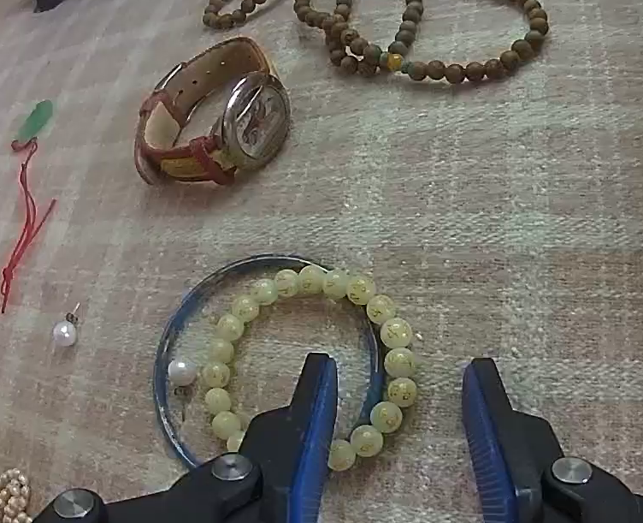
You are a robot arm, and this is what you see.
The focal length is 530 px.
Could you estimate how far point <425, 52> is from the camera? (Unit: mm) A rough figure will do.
Around 179 millimeters.

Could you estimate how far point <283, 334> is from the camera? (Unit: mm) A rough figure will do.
Around 150 millimeters.

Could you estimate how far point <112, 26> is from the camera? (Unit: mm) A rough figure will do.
Around 275 millimeters.

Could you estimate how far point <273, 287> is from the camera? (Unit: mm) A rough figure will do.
Around 152 millimeters.

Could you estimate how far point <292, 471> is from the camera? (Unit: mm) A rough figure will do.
Around 80 millimeters.

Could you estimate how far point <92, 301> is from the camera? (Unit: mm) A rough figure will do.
Around 183 millimeters.

